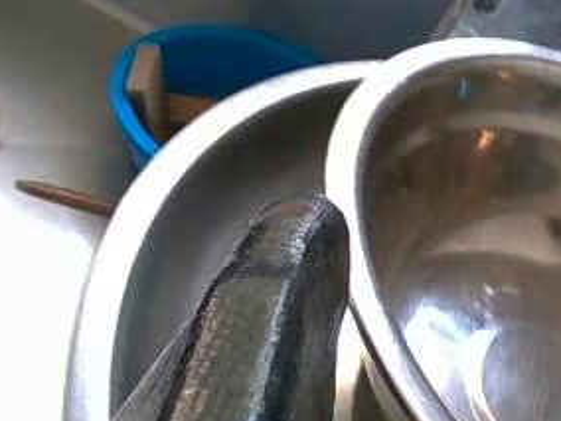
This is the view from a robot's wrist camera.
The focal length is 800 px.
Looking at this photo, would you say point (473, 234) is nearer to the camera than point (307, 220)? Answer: no
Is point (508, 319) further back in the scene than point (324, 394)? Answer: yes
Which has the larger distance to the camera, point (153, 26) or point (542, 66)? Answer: That's point (153, 26).
